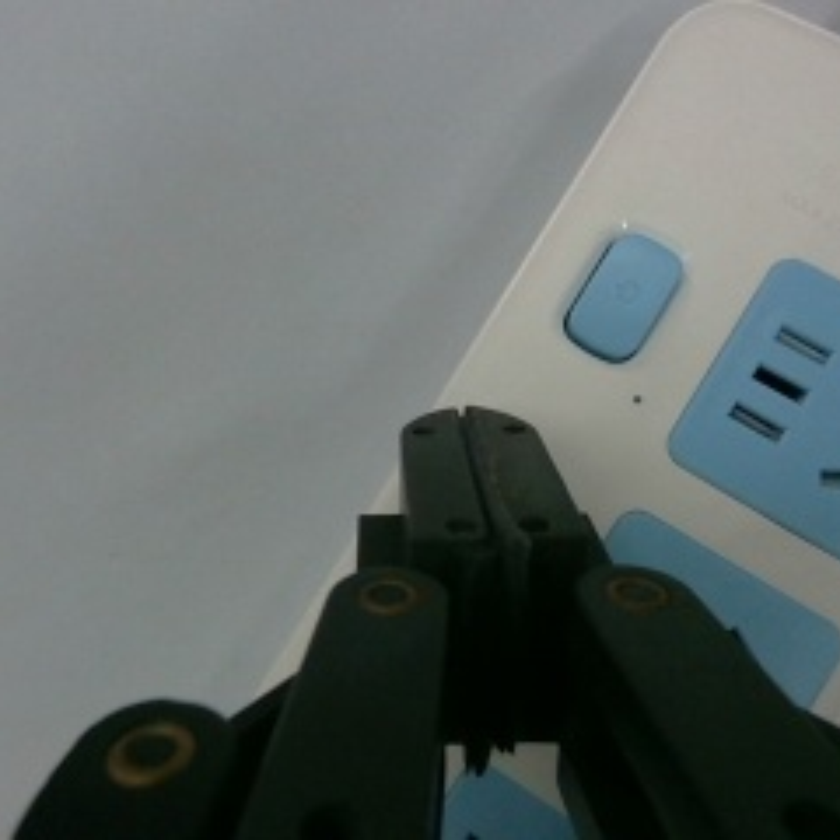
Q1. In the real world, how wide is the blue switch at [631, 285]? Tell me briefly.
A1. I'd say 1.2 cm.

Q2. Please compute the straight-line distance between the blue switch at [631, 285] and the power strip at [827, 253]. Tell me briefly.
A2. 2.8 cm or so.

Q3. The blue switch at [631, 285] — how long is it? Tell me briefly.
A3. Roughly 1.8 cm.

